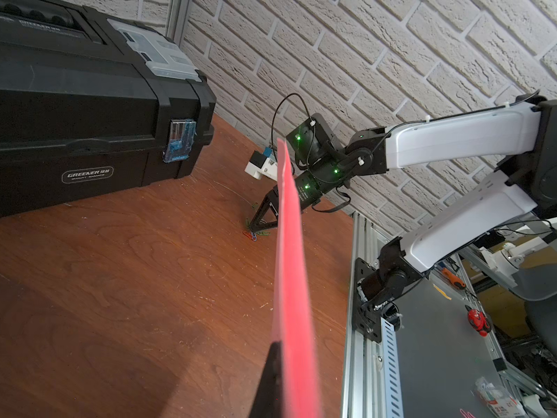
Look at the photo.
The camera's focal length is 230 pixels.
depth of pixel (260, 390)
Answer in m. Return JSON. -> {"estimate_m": 0.07}
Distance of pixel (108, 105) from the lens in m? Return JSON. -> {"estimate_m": 0.29}
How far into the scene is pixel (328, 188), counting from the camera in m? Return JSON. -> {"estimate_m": 0.44}
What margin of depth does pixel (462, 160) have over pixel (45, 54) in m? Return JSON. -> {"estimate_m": 0.37}
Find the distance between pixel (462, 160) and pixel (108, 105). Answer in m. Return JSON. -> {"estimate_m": 0.77}
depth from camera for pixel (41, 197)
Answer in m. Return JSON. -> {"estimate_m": 0.31}
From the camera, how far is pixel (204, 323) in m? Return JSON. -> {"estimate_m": 0.34}
